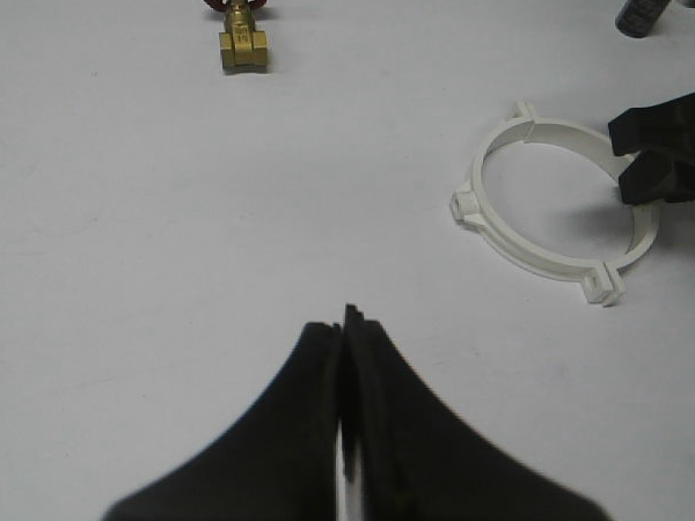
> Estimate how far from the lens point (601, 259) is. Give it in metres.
Approximately 0.372m
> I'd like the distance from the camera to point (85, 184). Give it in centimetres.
Approximately 36.4cm
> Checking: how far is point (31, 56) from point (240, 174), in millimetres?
Approximately 188mm
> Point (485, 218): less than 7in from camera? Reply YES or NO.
NO
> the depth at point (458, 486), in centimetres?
Approximately 6.5cm
